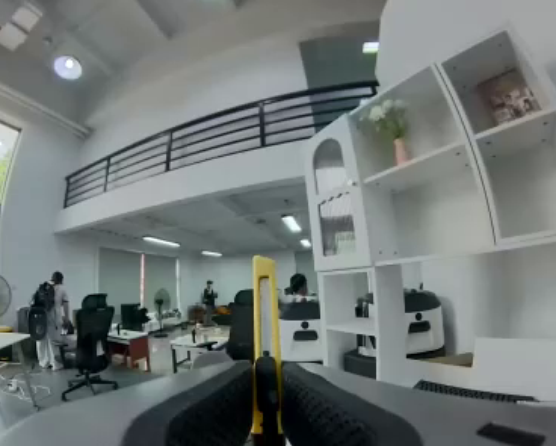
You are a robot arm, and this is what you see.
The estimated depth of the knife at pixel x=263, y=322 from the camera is 0.11m.
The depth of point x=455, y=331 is 1.27m.
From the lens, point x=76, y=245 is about 3.84m away.
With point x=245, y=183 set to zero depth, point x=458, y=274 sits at -1.35m.
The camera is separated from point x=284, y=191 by 3.33m.
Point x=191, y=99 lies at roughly 3.40m from the camera.
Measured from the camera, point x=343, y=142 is 0.94m away.
